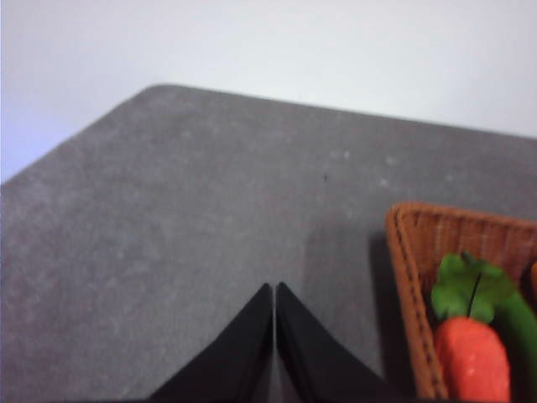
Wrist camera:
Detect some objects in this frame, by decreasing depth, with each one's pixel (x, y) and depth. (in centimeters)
brown wicker basket: [419, 234], 34.7 cm
green vegetable: [515, 322], 26.8 cm
green vegetable: [469, 286], 26.3 cm
orange vegetable: [472, 357], 23.2 cm

